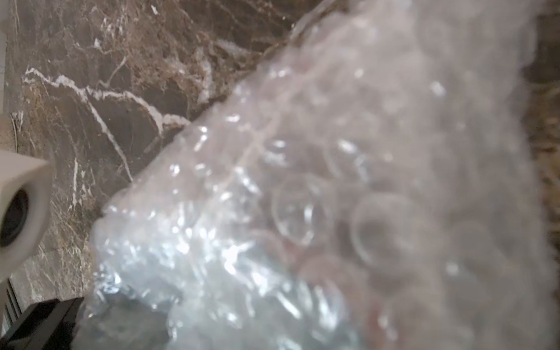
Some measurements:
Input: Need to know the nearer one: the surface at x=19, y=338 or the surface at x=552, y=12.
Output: surface at x=552, y=12
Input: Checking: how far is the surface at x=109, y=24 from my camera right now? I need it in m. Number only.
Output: 0.195
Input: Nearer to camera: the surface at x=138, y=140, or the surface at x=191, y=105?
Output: surface at x=191, y=105
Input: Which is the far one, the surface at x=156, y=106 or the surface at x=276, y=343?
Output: surface at x=156, y=106
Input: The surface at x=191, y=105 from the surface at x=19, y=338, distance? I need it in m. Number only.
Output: 0.122
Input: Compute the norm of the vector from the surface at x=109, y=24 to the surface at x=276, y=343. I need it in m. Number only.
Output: 0.206
